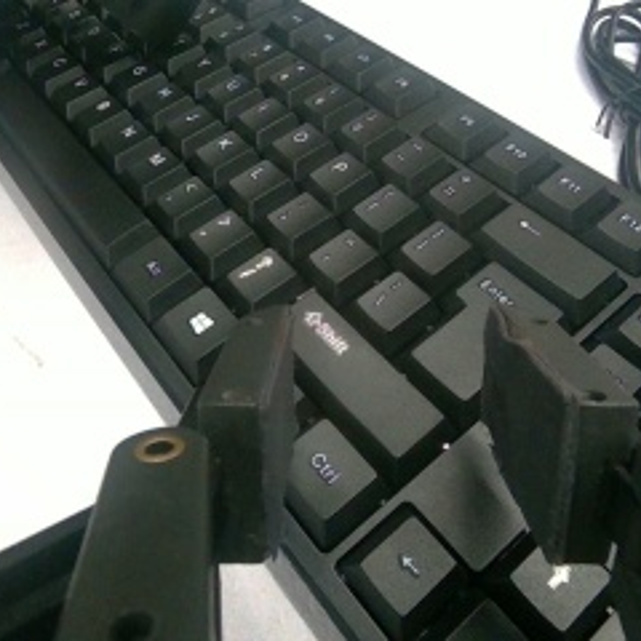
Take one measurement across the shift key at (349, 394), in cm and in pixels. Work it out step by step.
True size ≈ 1.7 cm
Edges: (329, 416), (383, 361)
Apparent size = √((383 - 329)² + (416 - 361)²) = 77 px
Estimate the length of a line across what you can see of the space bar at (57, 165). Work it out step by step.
True size ≈ 1.7 cm
Edges: (40, 179), (83, 146)
Apparent size = √((83 - 40)² + (179 - 146)²) = 54 px
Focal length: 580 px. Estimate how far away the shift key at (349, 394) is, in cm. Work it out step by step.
Distance = focal length × true size / apparent size = 580 × 1.7 / 77 = 12.8 cm
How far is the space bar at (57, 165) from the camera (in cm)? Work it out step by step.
Distance = focal length × true size / apparent size = 580 × 1.7 / 54 = 18.3 cm
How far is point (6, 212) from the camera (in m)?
0.197
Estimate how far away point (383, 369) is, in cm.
13.0
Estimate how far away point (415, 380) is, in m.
0.132
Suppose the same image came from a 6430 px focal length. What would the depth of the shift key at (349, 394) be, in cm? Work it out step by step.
Distance = focal length × true size / apparent size = 6430 × 1.7 / 77 = 142.0 cm
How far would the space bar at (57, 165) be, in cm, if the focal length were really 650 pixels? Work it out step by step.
Distance = focal length × true size / apparent size = 650 × 1.7 / 54 = 20.5 cm
